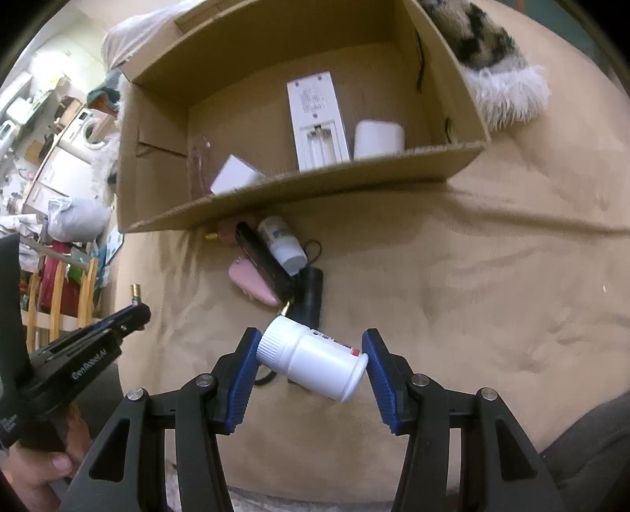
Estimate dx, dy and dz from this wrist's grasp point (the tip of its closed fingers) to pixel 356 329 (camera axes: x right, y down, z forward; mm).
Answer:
(29, 3, 36)

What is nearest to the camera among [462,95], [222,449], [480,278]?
[462,95]

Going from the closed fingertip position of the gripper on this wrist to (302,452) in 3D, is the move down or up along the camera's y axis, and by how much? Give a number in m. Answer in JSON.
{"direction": "down", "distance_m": 0.102}

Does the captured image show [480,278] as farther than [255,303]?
No

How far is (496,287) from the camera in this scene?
0.138 metres

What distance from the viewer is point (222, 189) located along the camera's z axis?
0.211 metres

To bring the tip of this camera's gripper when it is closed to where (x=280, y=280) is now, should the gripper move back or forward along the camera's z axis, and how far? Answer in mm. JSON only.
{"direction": "forward", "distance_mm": 34}

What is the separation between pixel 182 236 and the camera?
0.247m

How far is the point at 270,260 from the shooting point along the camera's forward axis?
0.172 metres

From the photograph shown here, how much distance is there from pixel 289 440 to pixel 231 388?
12.2 cm

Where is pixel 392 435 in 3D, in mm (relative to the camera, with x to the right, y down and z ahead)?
(55, 114, 136)

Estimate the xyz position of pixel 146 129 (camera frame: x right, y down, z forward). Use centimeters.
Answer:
(-18.1, -15.5, 18.1)

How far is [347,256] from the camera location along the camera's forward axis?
0.181 meters

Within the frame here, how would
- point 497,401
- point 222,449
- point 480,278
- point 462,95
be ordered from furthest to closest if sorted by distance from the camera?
point 222,449 → point 480,278 → point 462,95 → point 497,401

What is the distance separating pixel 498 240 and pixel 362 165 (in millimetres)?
125

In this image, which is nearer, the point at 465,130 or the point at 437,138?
the point at 465,130

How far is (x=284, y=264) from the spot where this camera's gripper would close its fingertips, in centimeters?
6.5

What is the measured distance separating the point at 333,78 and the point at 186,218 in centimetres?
19.7

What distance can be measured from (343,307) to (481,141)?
0.141m

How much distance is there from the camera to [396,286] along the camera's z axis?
0.538ft

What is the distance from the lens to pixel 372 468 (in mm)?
132

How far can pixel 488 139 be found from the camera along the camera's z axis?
8.4 cm

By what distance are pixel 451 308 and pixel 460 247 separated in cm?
4.5

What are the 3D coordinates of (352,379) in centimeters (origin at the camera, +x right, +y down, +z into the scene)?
(1.6, 4.4, 9.3)

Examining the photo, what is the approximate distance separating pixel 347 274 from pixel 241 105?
0.222m

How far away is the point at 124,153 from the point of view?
0.527ft

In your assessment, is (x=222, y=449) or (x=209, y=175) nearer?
(x=222, y=449)
